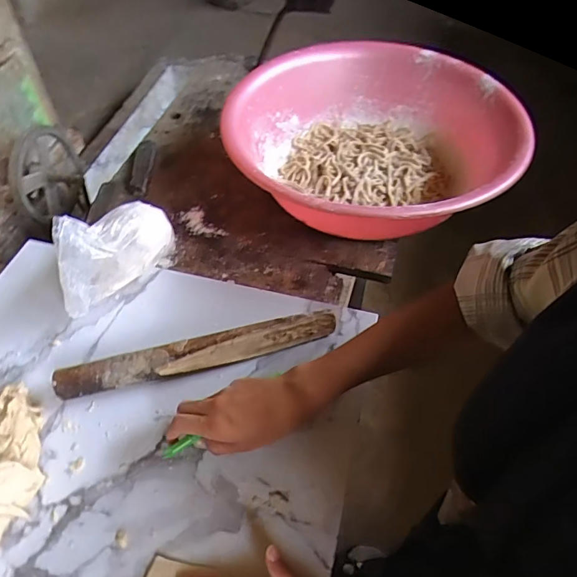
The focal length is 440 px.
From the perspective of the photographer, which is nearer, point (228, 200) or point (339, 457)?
point (339, 457)

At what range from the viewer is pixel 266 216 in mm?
651

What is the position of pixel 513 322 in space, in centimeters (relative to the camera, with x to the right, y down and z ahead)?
(18.7, 2.8, 36.9)

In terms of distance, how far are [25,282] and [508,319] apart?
1.850 ft

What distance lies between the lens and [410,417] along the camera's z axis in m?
1.29

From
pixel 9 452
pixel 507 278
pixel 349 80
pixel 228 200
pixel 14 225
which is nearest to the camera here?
pixel 507 278

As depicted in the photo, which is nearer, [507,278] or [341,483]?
[507,278]

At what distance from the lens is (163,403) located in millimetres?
479

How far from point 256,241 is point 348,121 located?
12.57 inches

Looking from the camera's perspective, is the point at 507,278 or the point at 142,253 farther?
the point at 142,253

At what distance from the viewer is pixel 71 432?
1.524 feet

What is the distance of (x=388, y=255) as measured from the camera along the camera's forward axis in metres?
0.62

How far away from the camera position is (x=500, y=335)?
38.3 centimetres

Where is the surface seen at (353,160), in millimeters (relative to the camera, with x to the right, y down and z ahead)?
(103, -203, 703)

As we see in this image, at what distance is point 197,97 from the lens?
857 mm

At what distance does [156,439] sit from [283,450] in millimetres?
132

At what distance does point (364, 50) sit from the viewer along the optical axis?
743 millimetres

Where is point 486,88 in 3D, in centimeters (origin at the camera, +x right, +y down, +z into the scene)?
(30.0, -30.3, 66.9)

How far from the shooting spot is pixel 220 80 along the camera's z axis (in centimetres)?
91.8

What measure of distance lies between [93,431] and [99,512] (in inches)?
3.19

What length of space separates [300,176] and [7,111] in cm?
65.6

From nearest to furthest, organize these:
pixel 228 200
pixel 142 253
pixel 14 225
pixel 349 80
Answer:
1. pixel 142 253
2. pixel 228 200
3. pixel 349 80
4. pixel 14 225

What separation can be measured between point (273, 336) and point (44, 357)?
0.27 metres
